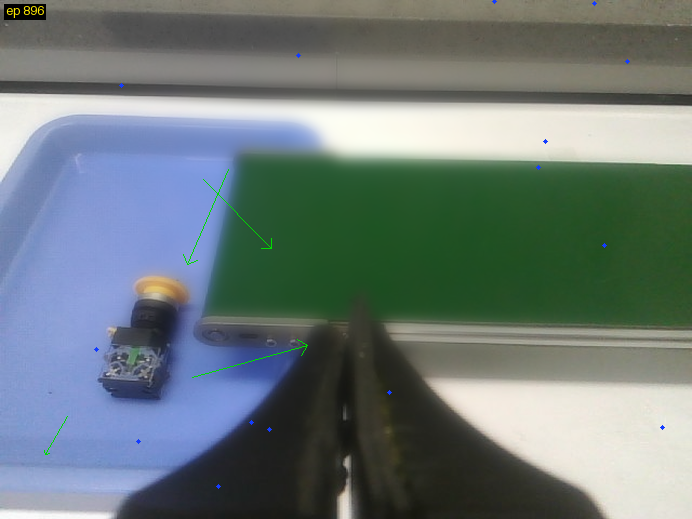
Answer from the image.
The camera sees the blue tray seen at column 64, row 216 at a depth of 450 mm.
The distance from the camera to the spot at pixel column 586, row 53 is 539 mm.
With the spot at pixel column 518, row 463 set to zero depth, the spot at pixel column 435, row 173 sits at 340 mm.
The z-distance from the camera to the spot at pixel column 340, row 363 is 99 mm.
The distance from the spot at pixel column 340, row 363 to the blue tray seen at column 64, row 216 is 425 mm.
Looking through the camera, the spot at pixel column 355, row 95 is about 580 mm away.
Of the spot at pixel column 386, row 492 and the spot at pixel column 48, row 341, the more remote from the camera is the spot at pixel column 48, row 341.
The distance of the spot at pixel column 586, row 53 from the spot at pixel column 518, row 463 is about 563 mm.
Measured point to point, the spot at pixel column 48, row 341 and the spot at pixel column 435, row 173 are 303 mm apart.
